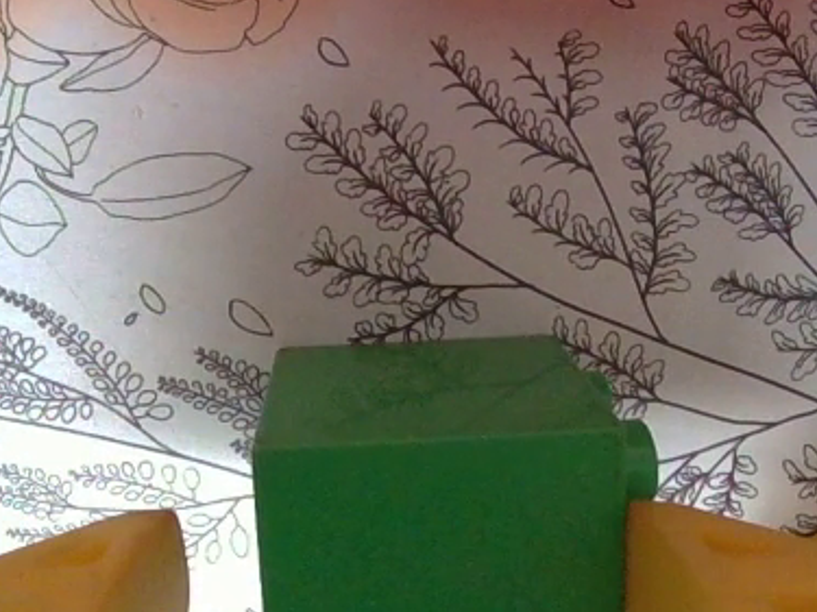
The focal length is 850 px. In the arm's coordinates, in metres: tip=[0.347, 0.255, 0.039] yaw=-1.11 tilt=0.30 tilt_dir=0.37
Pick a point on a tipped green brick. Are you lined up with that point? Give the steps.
Tipped green brick: pixel (443, 519)
Spot straight below the gripper: (402, 547)
Gap right in the image ≈ 0.005 m
Gap up in the image ≈ 0.005 m
Image right, in the arm's axes = (cos(yaw), sin(yaw)) = (cos(-1.11), sin(-1.11)) = (0.445, -0.896)
Image up, in the arm's axes = (-sin(yaw), cos(yaw)) = (0.896, 0.445)
Move = gap right · image right + gap up · image up = 0.005 · (0.445, -0.896) + 0.005 · (0.896, 0.445) = (0.007, -0.002) m
Goal = tip + move = (0.347, 0.255) + (0.007, -0.002) = (0.354, 0.253) m
Distance to move = √(0.007² + (-0.002)²) = 0.007 m
Lined up (within 0.02 m)? 0.007 < 0.02, so yes
